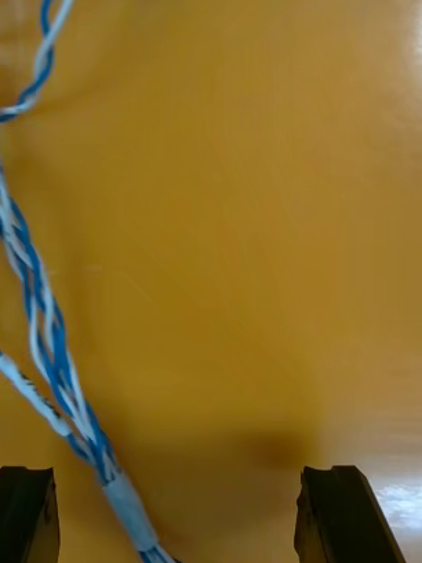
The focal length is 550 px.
**Question:** Please tell me the depth of pixel x=404, y=376 as seen from the camera.
1. 11 centimeters
2. 17 centimeters
**Answer:** 1

**Question:** Camera distance of pixel x=210, y=302?
1. 7 centimeters
2. 10 centimeters
**Answer:** 2

**Question:** If I'm looking through this camera, how far away is pixel x=320, y=347?
1. 6 centimeters
2. 11 centimeters
3. 20 centimeters
**Answer:** 2

**Question:** How far are pixel x=210, y=302 and pixel x=338, y=489 from each other?
1. 4 centimeters
2. 8 centimeters
**Answer:** 1

**Question:** Can you estimate how far pixel x=404, y=376 is from pixel x=320, y=347? Roughly is fine.
**Answer:** 2 centimeters

